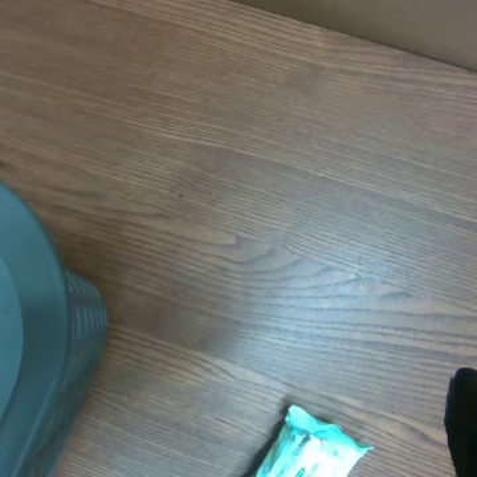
Prompt: Quick check: fingertips to the teal packet at [313, 451], along the approach axis, how far?
Response: ~7.6 inches

Prompt: In which direction and by how much should the end effector translate sideways to align with the teal packet at [313, 451]?
Response: right 3.6 inches

